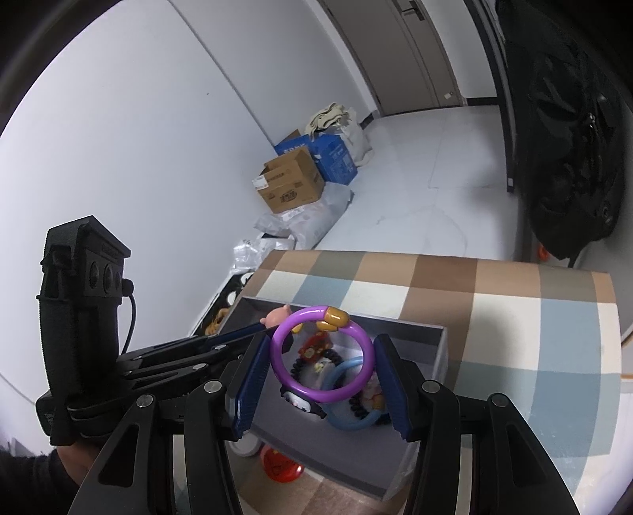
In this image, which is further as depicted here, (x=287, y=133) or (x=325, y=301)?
(x=287, y=133)

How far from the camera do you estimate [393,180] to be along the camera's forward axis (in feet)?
3.806

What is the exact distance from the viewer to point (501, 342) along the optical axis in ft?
0.474

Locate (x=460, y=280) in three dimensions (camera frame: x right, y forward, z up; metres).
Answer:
(0.125, 0.197, -0.004)

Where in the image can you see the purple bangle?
(354, 386)

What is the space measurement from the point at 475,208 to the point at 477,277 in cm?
79.3

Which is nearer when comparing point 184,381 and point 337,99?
point 184,381

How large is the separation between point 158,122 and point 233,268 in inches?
30.71

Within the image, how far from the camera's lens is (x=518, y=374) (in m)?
0.122

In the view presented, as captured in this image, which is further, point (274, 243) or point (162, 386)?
point (274, 243)

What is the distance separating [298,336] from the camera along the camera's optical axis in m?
0.228

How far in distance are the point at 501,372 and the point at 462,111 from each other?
2210 mm

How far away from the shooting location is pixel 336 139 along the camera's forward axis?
3.838 ft

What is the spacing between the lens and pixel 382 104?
191.0cm

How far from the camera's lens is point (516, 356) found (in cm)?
13.1

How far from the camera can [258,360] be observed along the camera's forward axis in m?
0.096

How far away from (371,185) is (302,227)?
1.546 feet

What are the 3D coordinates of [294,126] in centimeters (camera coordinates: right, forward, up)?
(-18.0, 130.2, 91.7)
